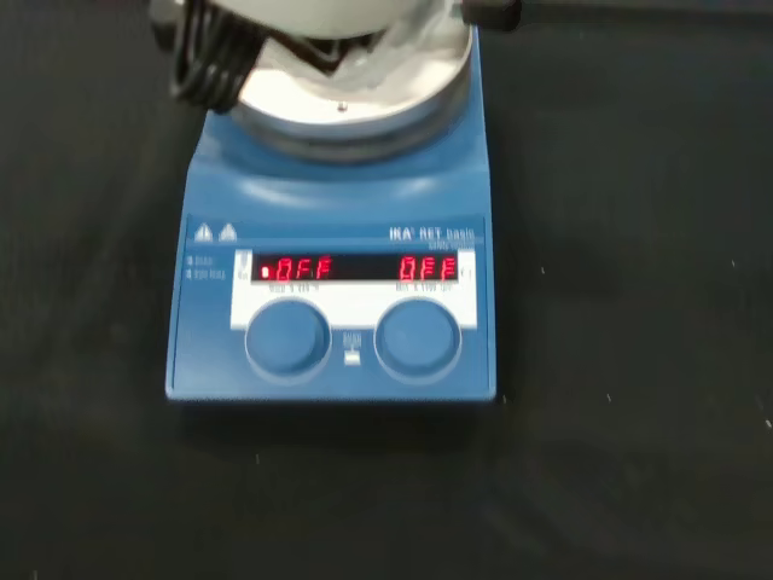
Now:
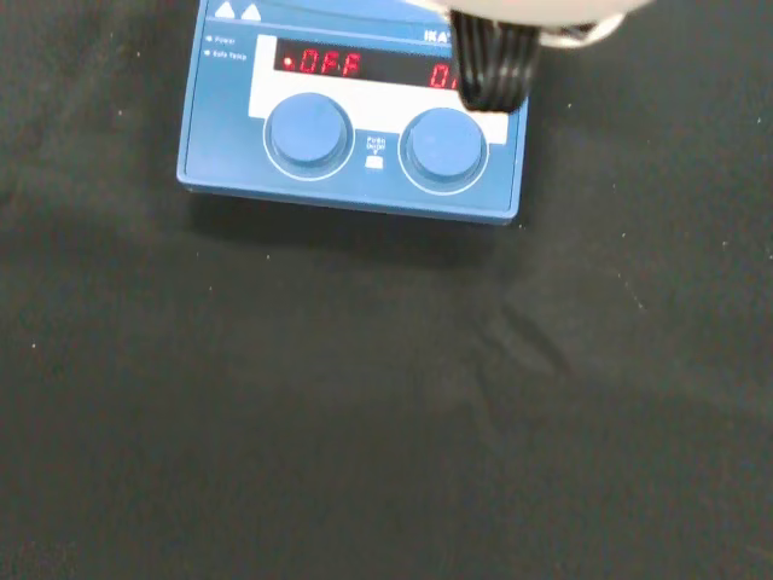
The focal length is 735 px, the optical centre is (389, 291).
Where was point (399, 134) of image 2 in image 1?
[373, 328]
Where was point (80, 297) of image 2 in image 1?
[78, 523]
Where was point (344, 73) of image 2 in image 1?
[318, 276]
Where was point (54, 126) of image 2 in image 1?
[53, 349]
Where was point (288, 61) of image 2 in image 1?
[264, 271]
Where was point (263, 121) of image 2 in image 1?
[244, 331]
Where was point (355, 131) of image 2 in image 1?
[332, 330]
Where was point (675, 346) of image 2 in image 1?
[675, 512]
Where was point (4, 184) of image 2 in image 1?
[6, 413]
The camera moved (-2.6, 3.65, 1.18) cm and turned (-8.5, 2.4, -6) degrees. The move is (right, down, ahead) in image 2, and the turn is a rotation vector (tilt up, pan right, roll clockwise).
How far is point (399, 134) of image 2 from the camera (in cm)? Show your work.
Same point in image 1: (373, 328)
Lens distortion: small
Corrected for the turn = (373, 328) rotated by (8.5, -2.4, 6) degrees = (344, 215)
Parallax in y = 215 - 134 = 81 px
Pixels from centre = 215 - 291 = -76 px
Depth = (focal length × move down - pixels from centre × move ahead) / parallax = (735 × 3.65 - (-76) × 1.18) / 81 = (2682.75 - (-89.68)) / 81 = 2772.43 / 81 = 34.2 cm
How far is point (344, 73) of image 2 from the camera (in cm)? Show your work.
Same point in image 1: (318, 276)
Lens distortion: small
Corrected for the turn = (318, 276) rotated by (8.5, -2.4, 6) degrees = (293, 156)
Parallax in y = 156 - 73 = 83 px
Pixels from centre = 156 - 291 = -135 px
Depth = (focal length × move down - pixels from centre × move ahead) / parallax = (735 × 3.65 - (-135) × 1.18) / 83 = (2682.75 - (-159.3)) / 83 = 2842.05 / 83 = 34.2 cm
